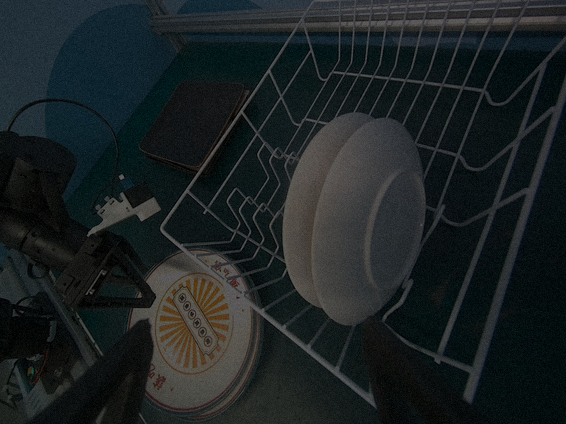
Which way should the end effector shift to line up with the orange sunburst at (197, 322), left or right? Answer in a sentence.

Relative to the gripper, the orange sunburst at (197, 322) is on the left.

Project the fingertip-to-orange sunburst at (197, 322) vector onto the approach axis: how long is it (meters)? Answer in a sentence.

Only counting the approach direction, the orange sunburst at (197, 322) is forward of the fingertip plane by 0.18 m.

